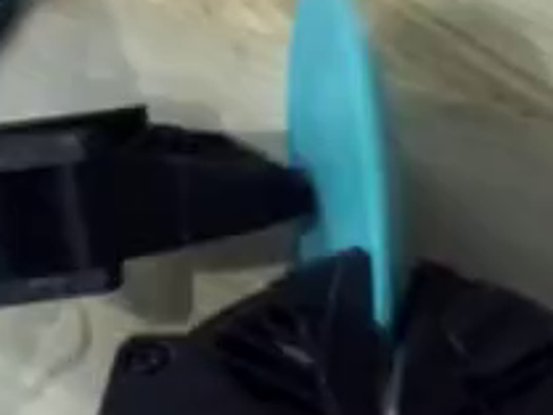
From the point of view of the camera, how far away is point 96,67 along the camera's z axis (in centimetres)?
34.7

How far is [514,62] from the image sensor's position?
0.831 feet

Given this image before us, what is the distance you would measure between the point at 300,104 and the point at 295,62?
1.1cm

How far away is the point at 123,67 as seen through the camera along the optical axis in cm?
33.9

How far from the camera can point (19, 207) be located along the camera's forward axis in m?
0.226

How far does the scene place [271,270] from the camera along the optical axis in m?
0.298

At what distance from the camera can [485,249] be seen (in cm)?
25.6

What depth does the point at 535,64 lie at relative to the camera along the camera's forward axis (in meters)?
0.250

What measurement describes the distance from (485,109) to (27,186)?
11.9 cm

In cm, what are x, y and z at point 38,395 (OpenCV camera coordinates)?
(-8.4, 6.7, 35.7)

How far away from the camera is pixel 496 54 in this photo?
0.842 ft

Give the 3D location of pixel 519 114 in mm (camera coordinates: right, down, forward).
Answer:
(65, -25, 252)

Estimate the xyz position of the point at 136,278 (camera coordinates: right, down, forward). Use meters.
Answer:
(-0.046, 0.024, 0.332)

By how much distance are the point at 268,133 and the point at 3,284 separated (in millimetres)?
102

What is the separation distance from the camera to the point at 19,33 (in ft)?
1.219
